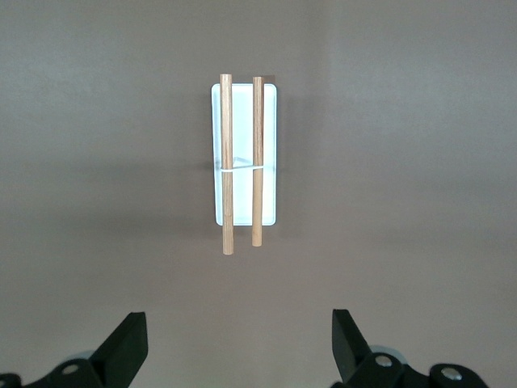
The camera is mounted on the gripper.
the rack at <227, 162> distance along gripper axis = 24.9cm
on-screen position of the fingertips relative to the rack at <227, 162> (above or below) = below
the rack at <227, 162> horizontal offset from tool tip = 3.3cm left
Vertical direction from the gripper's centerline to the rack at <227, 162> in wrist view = up
